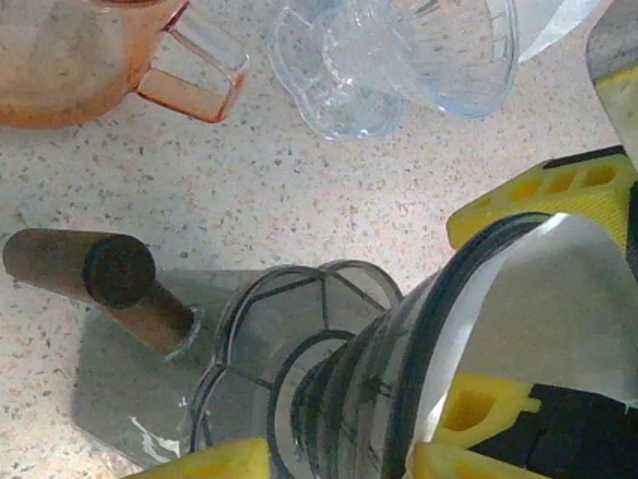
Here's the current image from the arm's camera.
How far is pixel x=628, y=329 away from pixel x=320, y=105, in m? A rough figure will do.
0.21 m
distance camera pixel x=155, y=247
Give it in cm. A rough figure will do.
25 cm
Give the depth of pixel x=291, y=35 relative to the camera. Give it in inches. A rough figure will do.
12 in
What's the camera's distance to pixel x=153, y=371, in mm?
183 mm
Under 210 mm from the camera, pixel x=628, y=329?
Yes
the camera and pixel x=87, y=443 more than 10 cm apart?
Yes
